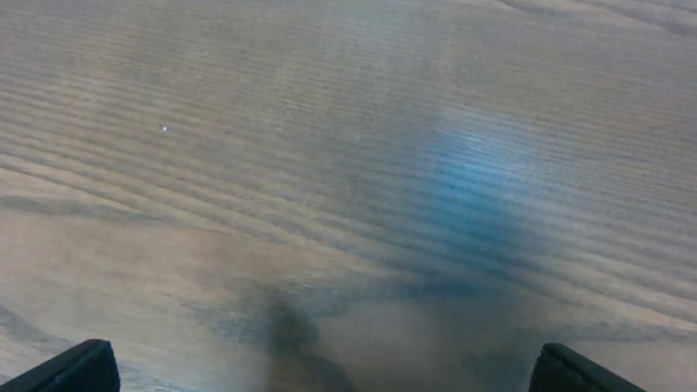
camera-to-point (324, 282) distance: 199 mm
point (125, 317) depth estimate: 188 mm
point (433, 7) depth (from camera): 283 mm
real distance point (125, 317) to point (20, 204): 83 mm
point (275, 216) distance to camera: 213 mm
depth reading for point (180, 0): 280 mm
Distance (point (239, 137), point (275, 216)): 50 mm
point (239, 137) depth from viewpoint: 233 mm
